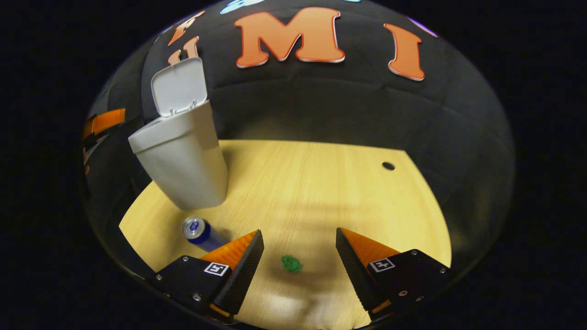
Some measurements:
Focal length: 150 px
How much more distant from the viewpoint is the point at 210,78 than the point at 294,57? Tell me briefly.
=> The front-to-back separation from the point at 294,57 back to the point at 210,78 is 5.6 cm.
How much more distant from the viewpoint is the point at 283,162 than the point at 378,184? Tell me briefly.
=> The front-to-back separation from the point at 378,184 back to the point at 283,162 is 9.5 cm.
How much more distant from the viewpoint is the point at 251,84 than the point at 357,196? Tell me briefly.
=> The front-to-back separation from the point at 357,196 back to the point at 251,84 is 10.2 cm.
